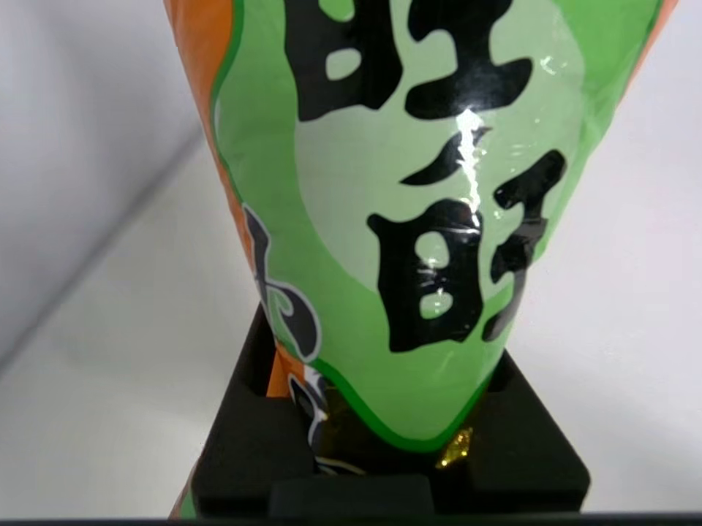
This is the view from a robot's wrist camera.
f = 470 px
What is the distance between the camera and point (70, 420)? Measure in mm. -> ~257 millimeters.
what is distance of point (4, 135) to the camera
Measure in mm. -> ~197 millimeters.
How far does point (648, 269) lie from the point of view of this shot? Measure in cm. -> ~27.7 centimeters.
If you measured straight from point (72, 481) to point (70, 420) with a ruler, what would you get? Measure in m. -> ~0.033 meters.
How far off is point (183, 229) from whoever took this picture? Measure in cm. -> ~29.1 centimeters.
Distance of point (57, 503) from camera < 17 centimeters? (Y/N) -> N.
